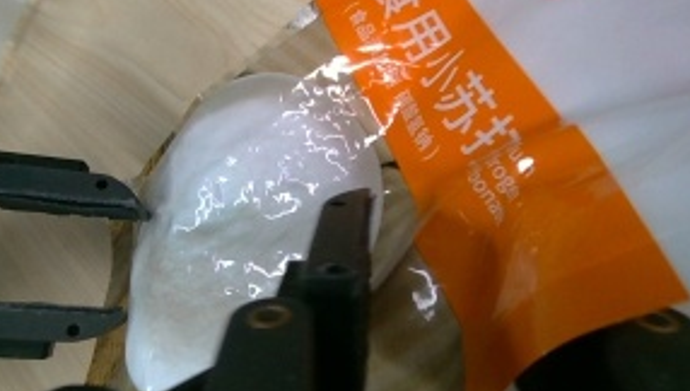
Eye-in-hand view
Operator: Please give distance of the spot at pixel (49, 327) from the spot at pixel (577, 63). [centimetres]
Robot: Roughly 14.4 cm.
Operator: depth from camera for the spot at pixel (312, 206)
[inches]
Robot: Approximately 4.5 in.
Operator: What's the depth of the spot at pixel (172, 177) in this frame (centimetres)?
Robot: The depth is 15.0 cm.
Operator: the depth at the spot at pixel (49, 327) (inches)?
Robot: Roughly 5.5 in.
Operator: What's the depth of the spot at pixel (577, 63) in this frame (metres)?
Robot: Around 0.111 m.
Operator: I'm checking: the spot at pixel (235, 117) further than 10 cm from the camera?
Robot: yep
